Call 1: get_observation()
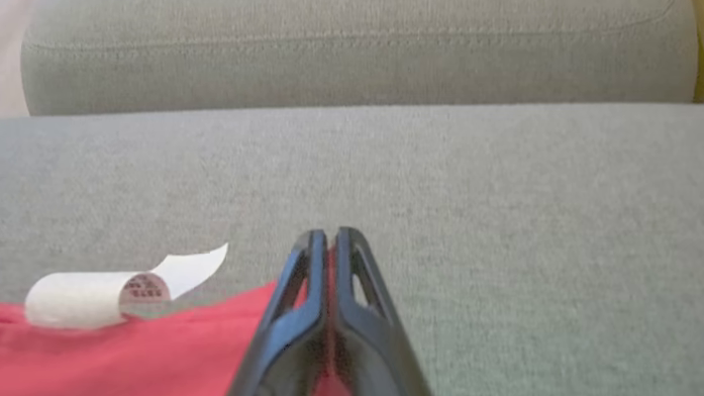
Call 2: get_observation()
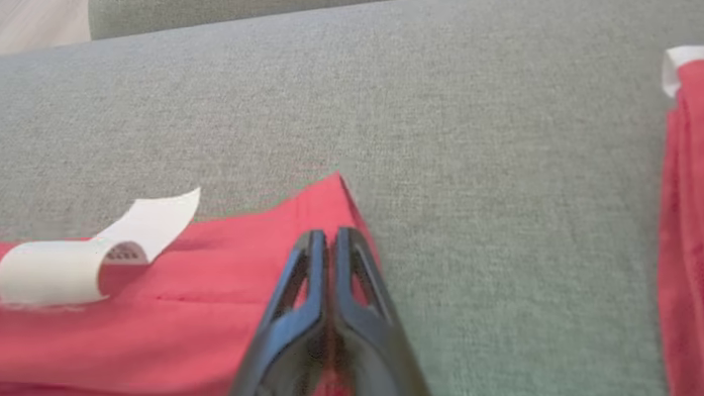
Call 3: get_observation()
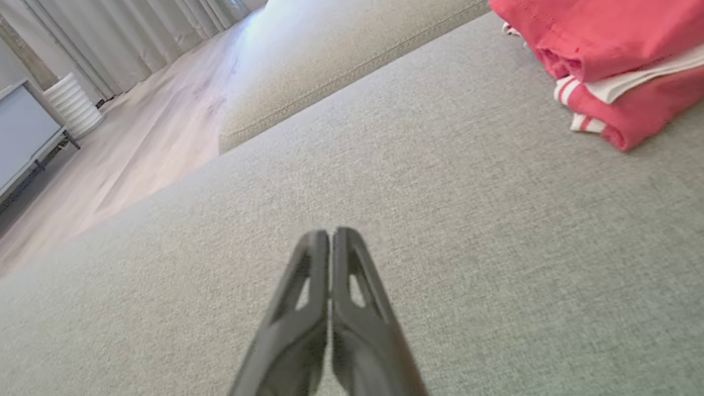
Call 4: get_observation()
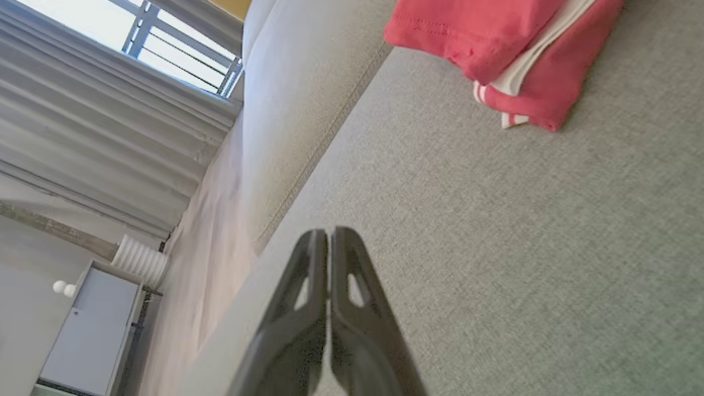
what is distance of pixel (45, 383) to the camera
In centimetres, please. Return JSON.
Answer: {"result_cm": 218.1}
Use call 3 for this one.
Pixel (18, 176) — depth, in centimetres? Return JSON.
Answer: {"result_cm": 244.7}
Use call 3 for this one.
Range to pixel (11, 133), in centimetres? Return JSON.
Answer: {"result_cm": 251.5}
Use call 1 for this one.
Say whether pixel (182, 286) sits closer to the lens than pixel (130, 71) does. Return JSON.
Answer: {"result": true}
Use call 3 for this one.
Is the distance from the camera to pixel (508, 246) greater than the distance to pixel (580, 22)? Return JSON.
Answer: {"result": false}
